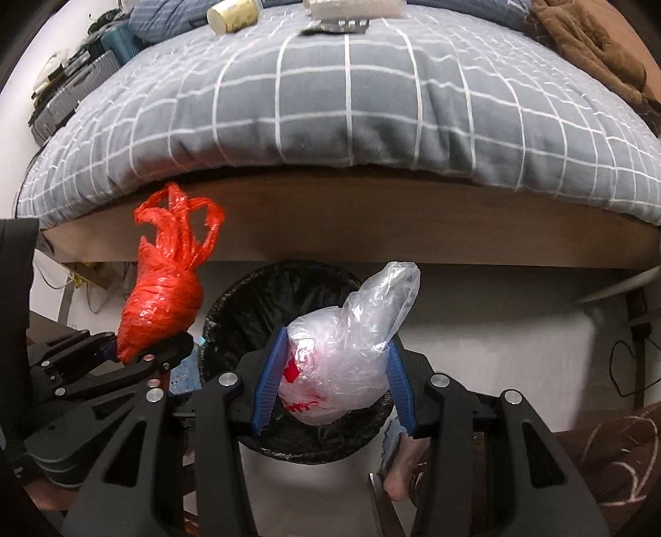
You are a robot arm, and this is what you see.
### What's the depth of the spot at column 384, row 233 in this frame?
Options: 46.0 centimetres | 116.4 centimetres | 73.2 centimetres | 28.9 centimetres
28.9 centimetres

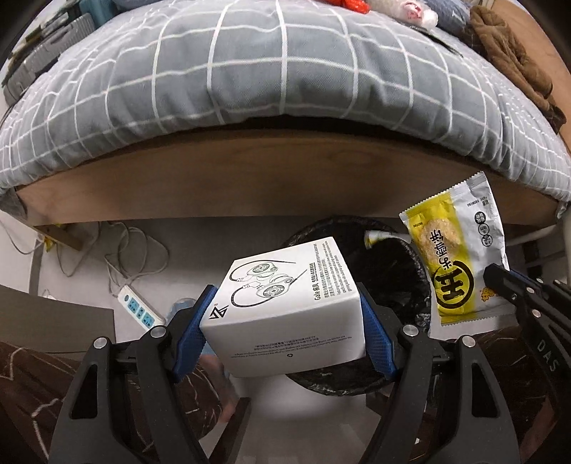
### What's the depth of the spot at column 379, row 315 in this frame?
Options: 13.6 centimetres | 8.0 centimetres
8.0 centimetres

